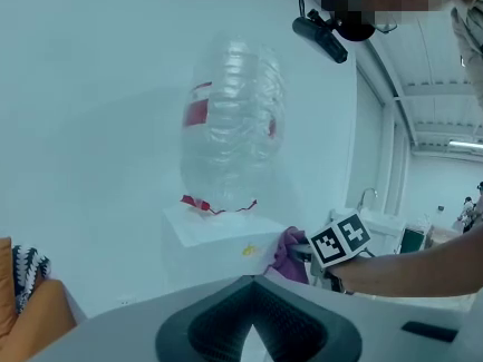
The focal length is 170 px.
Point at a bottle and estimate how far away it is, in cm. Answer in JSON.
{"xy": [233, 118], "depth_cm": 35.4}
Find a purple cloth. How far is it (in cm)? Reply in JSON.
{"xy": [290, 268], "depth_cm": 40.4}
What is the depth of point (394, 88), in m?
2.159
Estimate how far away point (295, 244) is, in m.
0.392
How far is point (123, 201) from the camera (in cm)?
50.5
